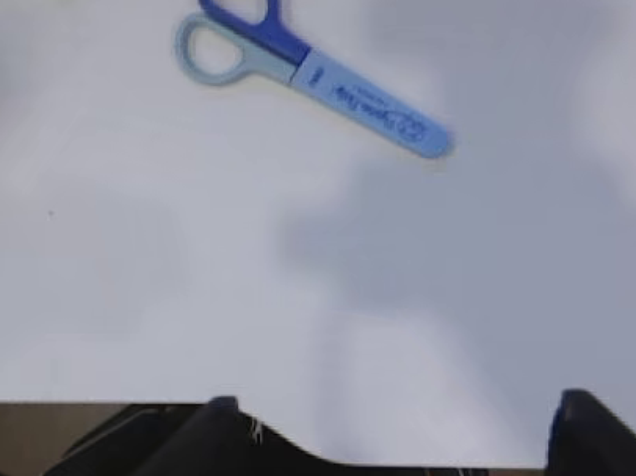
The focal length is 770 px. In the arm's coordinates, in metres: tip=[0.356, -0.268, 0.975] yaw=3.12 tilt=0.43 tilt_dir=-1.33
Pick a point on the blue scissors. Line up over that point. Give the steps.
Blue scissors: pixel (276, 55)
Where the gripper would land: (436, 311)
Offset right in the image ≈ -0.066 m
Offset up in the image ≈ 0.105 m
Image right, in the arm's axes = (cos(yaw), sin(yaw)) = (cos(3.12), sin(3.12)) = (-1.000, 0.022)
Image up, in the arm's axes = (-sin(yaw), cos(yaw)) = (-0.022, -1.000)
Move = offset right * image right + offset up * image up = -0.066 * (-1.000, 0.022) + 0.105 * (-0.022, -1.000) = (0.064, -0.106) m
New position = tip + move = (0.356, -0.268) + (0.064, -0.106) = (0.420, -0.374) m
Distance to move = sqrt(0.064^2 + (-0.106)^2) = 0.124 m
Already lined up (within 0.02 m)? 0.124 >= 0.02, so no
